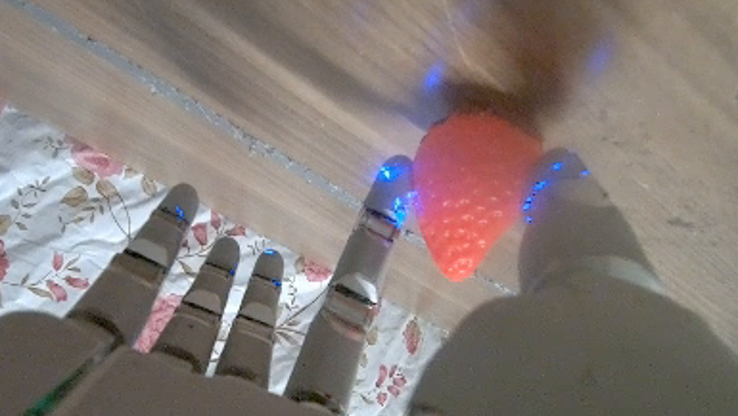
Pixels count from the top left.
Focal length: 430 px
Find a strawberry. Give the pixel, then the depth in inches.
[474, 192], 5.4 inches
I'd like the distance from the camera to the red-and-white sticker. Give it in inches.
The camera can't see the red-and-white sticker from here.
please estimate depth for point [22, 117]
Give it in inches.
15.1 inches
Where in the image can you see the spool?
I'd need a view that shows the spool, and this one doesn't.
